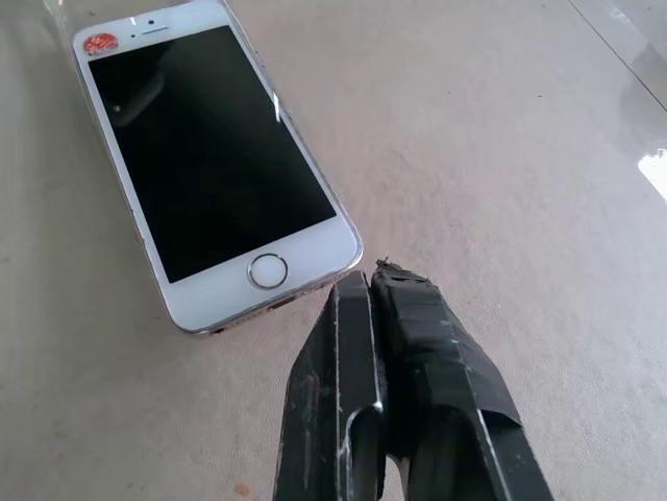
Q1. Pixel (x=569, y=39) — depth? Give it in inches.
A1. around 7.6 inches

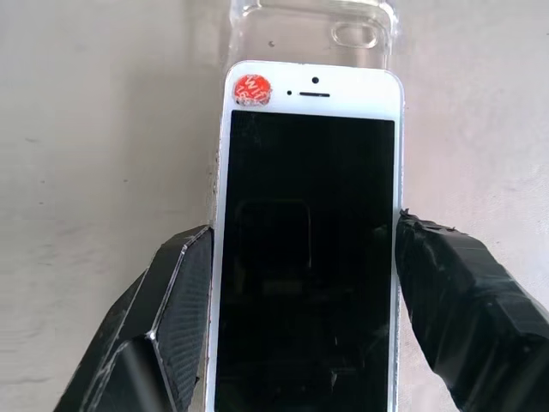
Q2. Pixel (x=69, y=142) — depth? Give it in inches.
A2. around 4.5 inches

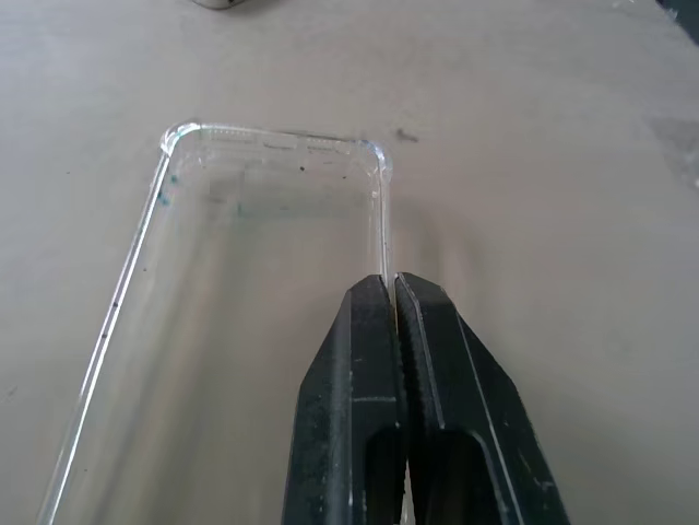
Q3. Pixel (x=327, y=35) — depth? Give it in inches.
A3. around 7.3 inches

